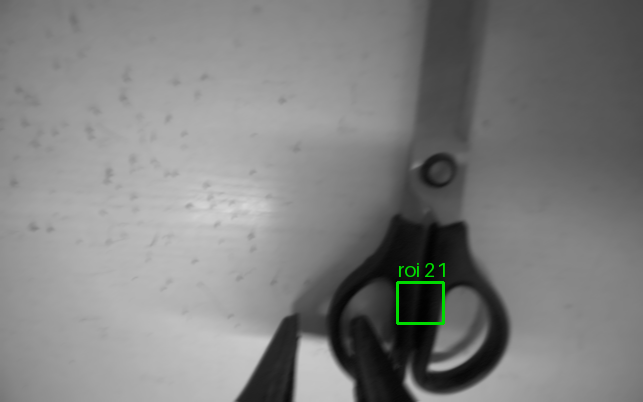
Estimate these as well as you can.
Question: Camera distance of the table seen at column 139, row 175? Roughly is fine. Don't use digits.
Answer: eight centimetres

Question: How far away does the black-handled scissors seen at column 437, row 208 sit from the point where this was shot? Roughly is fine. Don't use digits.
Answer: eight centimetres

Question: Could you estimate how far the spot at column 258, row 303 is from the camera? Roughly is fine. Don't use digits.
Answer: ten centimetres

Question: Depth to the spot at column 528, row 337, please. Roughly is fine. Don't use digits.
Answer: ten centimetres

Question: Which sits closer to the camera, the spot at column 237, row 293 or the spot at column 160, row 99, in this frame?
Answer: the spot at column 160, row 99

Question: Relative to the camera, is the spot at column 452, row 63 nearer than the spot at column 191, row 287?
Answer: yes

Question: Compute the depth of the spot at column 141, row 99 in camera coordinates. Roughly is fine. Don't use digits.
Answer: seven centimetres

